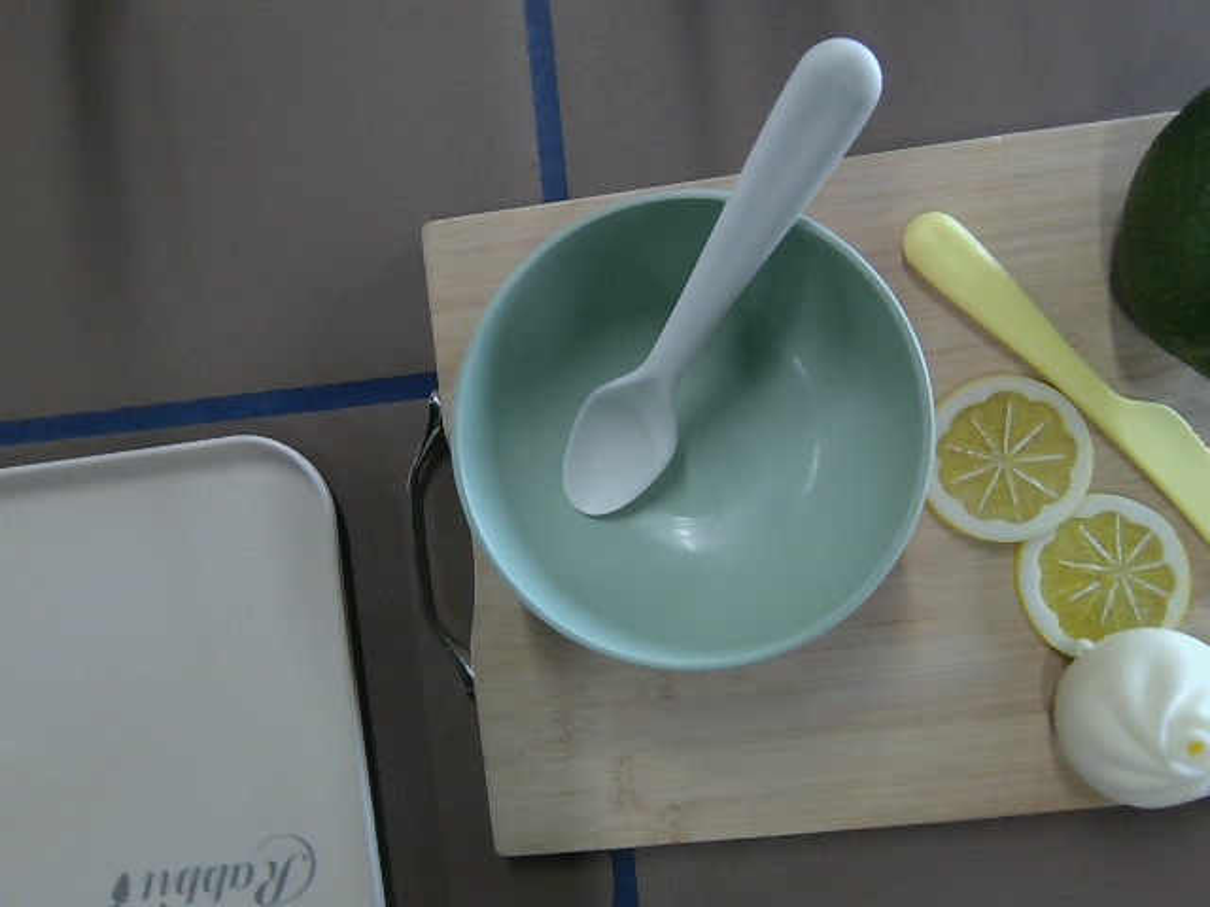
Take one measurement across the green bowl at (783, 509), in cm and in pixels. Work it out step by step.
Real size: about 13.6 cm
Edges: (692, 193), (692, 667)
Size in pixels = 667 - 193 = 474 px
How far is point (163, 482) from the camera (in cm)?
35.2
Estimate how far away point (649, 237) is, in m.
0.266
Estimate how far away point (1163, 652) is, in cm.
28.4
